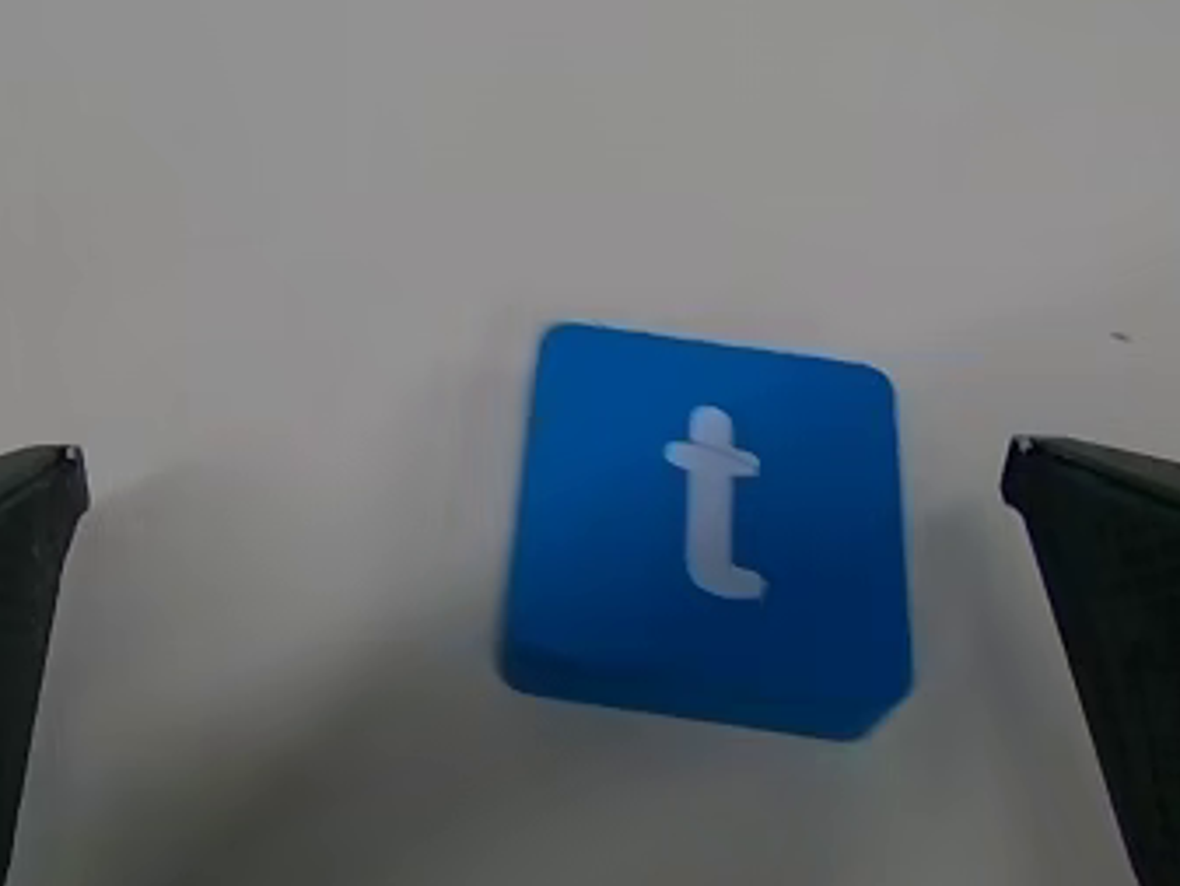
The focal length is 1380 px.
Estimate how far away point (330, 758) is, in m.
0.102
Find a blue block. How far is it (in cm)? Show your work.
Location: (709, 569)
Opposite edges: (521, 505), (906, 559)
Span in the image = √((906 − 521)² + (559 − 505)²) = 389 px
Actual span ≈ 3.0 cm
Depth = focal length × actual span / span in the image = 1380 × 3.0 / 389 = 10.6 cm
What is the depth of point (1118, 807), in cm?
8.9
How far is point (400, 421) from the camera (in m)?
0.120
